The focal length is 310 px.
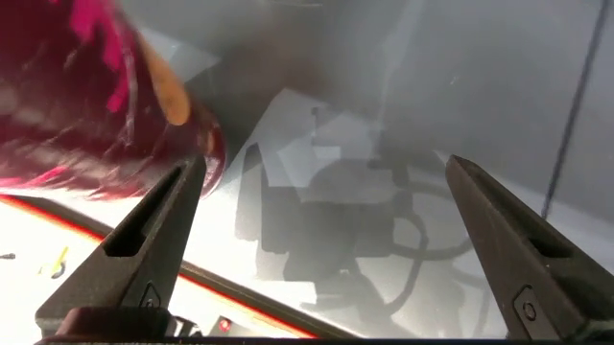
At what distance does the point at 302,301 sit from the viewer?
0.18 meters

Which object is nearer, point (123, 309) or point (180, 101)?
point (123, 309)

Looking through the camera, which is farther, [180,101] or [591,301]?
[180,101]

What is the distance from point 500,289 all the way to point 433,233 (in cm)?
10.4

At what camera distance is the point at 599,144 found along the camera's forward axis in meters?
0.20

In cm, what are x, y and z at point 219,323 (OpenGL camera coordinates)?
(-5.2, -9.1, -18.6)

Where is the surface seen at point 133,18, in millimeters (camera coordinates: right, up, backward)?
(-122, 109, -219)

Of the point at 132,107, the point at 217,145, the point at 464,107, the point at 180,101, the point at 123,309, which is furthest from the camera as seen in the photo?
the point at 464,107

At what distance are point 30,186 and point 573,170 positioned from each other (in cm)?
27.1

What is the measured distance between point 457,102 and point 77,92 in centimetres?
20.9

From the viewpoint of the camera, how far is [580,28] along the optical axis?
0.728ft

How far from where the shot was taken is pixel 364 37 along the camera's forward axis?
0.716ft

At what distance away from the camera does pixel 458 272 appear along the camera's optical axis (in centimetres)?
18.6

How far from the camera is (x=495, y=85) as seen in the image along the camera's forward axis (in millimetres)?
212

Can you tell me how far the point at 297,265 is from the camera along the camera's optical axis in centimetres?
18.6

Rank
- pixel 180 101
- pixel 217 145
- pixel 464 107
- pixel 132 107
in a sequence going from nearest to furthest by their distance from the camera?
1. pixel 132 107
2. pixel 180 101
3. pixel 217 145
4. pixel 464 107

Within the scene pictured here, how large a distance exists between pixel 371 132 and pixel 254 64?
92 millimetres

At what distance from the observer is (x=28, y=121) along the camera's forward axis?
0.06 metres

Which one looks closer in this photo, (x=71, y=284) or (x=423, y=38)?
(x=71, y=284)

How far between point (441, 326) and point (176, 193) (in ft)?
0.55

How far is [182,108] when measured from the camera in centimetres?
11.9

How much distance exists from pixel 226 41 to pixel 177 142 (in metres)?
0.12

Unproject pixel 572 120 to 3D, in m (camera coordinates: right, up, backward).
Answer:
(0.178, 0.035, -0.208)
